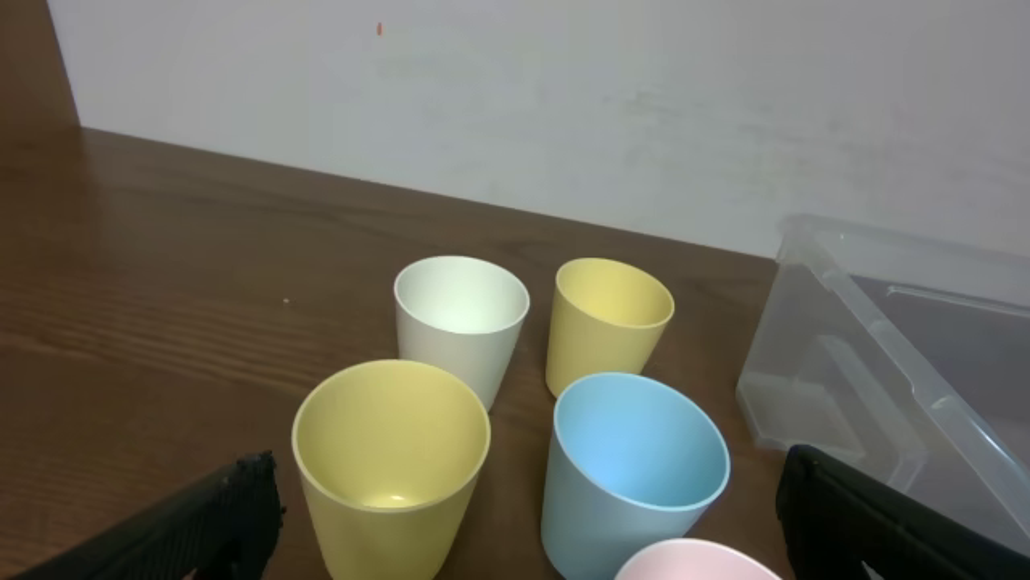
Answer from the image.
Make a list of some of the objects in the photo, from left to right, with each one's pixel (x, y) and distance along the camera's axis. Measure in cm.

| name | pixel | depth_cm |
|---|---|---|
| yellow cup | [390, 455] | 25.7 |
| white cup | [462, 316] | 34.5 |
| yellow cup | [609, 316] | 36.2 |
| blue cup | [633, 463] | 27.4 |
| clear plastic bin | [905, 360] | 21.0 |

